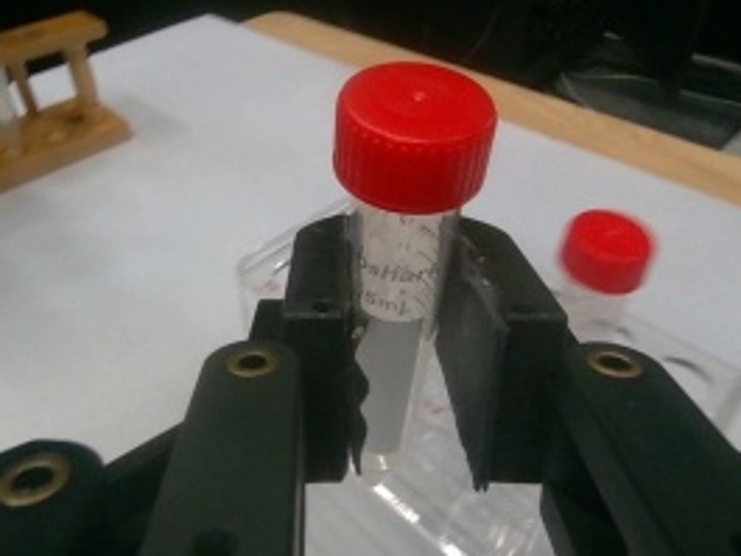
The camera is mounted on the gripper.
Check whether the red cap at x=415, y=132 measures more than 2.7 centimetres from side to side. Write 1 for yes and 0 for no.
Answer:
0
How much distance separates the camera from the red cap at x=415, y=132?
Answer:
Approximately 62 millimetres.
